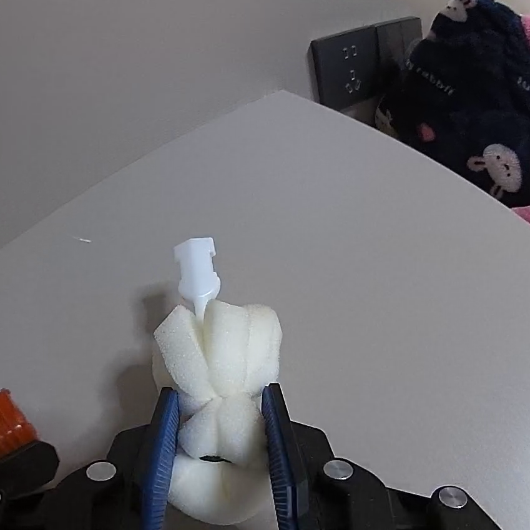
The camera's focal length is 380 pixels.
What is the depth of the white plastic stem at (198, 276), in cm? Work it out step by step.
True span ≈ 1.6 cm
Opposite edges: (179, 279), (217, 275)
Span in pixels = sqrt((217 - 179)^2 + (279 - 275)^2) = 38 px
Depth = focal length * true span / span in pixels = 380 * 1.6 / 38 = 16.0 cm
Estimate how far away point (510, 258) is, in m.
0.158
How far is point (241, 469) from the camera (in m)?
0.105
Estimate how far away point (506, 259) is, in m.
0.158
